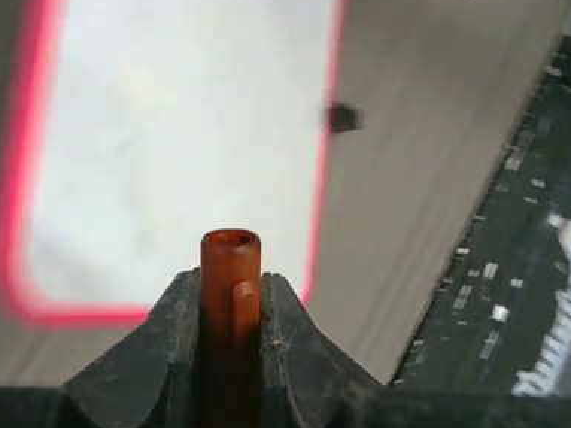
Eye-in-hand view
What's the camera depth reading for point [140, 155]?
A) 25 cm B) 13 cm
A
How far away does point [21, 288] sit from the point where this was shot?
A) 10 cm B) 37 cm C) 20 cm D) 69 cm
C
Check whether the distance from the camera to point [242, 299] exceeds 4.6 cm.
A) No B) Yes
B
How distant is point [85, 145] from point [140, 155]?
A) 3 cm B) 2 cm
A
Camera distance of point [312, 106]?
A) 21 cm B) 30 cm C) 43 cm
C
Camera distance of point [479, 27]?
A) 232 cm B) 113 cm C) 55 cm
C
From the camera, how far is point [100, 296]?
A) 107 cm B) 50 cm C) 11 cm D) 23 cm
D
